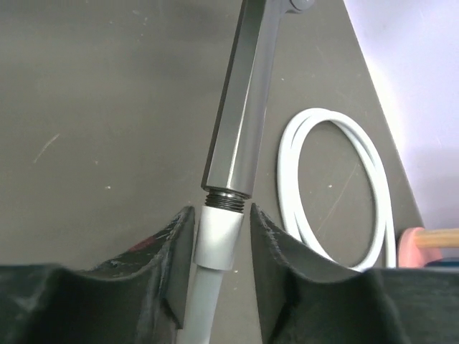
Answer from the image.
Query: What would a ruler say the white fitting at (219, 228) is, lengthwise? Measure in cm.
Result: 2.8 cm
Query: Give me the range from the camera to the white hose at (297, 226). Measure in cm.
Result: 32.4 cm
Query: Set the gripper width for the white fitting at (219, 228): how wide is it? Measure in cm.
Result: 2.0 cm
